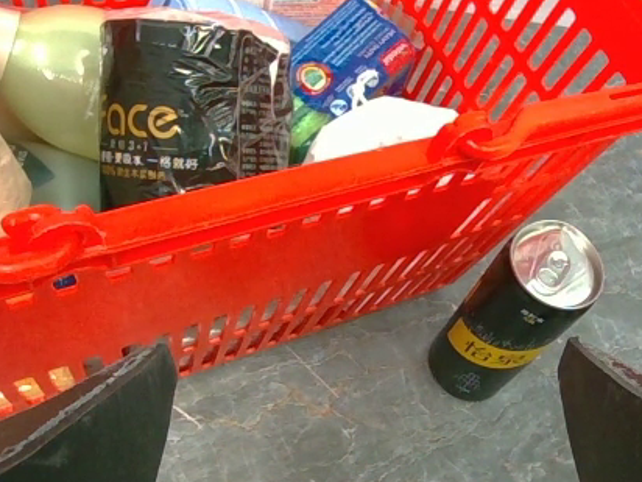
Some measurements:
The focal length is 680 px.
Prompt: Say how far pixel column 368, row 309 is from pixel column 192, row 226.
(1) 12.9 centimeters
(2) 26.0 centimeters
Response: (2)

Prompt: Say how far pixel column 426, row 180 is from pixel column 557, row 141.
(1) 24.4 centimeters
(2) 47.3 centimeters
(3) 12.6 centimeters
(4) 6.5 centimeters
Response: (4)

Prompt: Say how far pixel column 465, row 231 is from pixel column 366, row 144.
(1) 15.4 centimeters
(2) 7.8 centimeters
Response: (2)

Prompt: How far away does pixel column 465, row 231 sit from the point where this was shot?
(1) 18.3 centimeters
(2) 8.8 centimeters
(3) 38.1 centimeters
Response: (3)

Prompt: which of pixel column 426, row 180 and pixel column 192, row 226 does the camera see from farther away
(1) pixel column 192, row 226
(2) pixel column 426, row 180
Response: (2)

